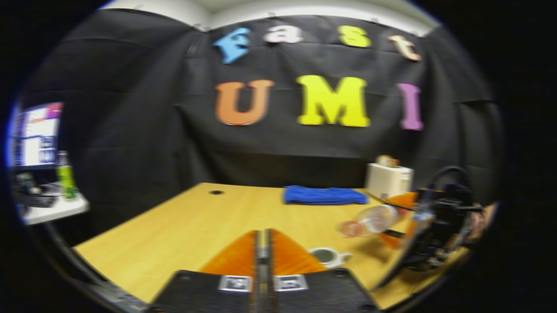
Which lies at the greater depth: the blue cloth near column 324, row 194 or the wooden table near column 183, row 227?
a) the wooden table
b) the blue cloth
b
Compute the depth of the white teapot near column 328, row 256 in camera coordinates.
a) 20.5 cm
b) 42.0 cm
a
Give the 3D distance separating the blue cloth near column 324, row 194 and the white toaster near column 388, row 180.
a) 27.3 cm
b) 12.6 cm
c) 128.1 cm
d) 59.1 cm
a
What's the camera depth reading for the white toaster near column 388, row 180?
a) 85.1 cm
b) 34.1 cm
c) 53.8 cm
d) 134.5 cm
c
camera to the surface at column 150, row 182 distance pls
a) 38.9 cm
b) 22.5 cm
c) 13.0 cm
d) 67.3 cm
d
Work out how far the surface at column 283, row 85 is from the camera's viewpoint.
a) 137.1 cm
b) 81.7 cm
b
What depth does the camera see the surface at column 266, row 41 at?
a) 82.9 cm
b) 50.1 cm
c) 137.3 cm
a
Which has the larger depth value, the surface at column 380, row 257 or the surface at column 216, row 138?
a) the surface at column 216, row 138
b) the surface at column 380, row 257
a
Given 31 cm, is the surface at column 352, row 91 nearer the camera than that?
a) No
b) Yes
a
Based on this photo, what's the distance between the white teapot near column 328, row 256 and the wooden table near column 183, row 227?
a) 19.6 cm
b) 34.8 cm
b
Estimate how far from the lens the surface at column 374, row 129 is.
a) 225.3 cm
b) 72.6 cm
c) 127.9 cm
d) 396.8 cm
b
